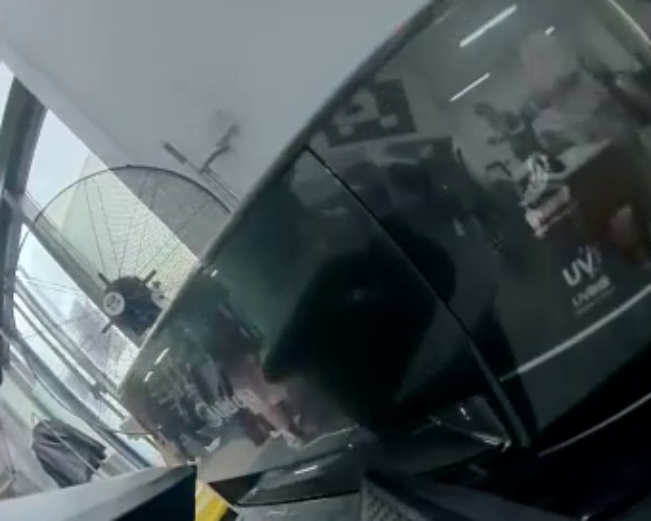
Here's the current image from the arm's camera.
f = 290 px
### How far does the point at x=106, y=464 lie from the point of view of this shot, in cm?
about 188.9 cm

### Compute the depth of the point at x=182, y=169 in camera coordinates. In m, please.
about 0.876 m

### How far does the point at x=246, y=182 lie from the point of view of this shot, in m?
about 0.878 m

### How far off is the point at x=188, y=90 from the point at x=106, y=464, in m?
about 3.267 m

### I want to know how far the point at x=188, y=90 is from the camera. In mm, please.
about 813 mm

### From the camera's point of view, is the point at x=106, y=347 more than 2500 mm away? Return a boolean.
false

